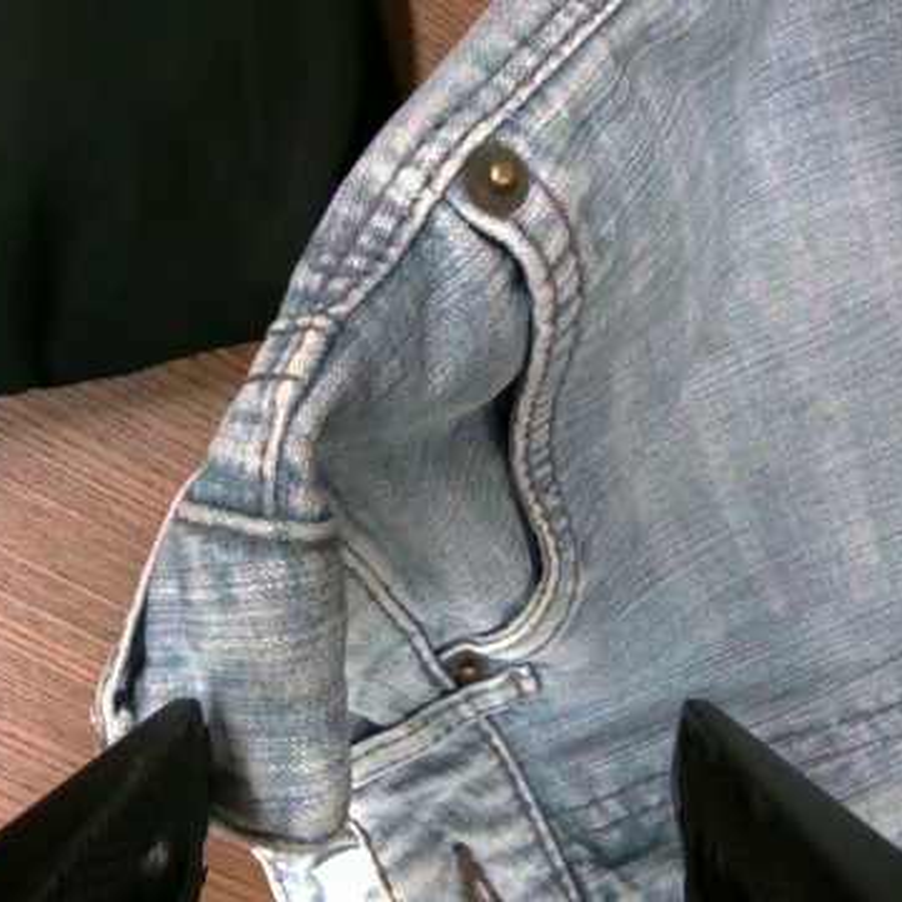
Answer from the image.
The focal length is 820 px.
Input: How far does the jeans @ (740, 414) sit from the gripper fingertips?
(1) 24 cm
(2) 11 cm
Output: (2) 11 cm
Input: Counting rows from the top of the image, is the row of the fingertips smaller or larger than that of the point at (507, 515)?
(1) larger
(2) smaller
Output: (1) larger
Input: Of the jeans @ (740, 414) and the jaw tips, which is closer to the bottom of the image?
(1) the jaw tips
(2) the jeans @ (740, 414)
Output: (1) the jaw tips
